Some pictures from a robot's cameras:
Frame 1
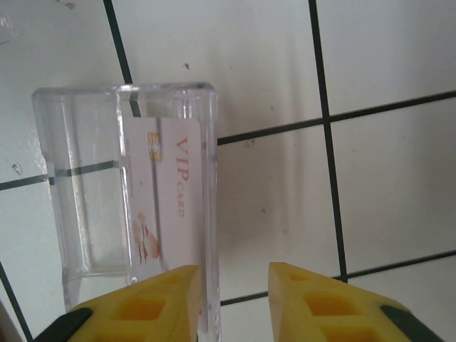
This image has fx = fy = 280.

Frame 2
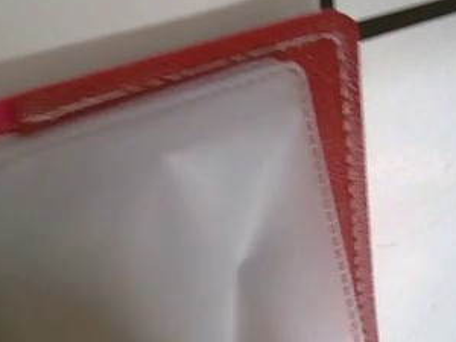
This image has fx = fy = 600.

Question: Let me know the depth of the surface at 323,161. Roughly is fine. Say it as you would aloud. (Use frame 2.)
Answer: ten centimetres

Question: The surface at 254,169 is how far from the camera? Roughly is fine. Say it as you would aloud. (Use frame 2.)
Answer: nine centimetres

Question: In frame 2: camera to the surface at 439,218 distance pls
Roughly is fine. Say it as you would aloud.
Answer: fourteen centimetres

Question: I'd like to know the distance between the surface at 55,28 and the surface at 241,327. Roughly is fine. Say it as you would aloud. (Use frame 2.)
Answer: five centimetres

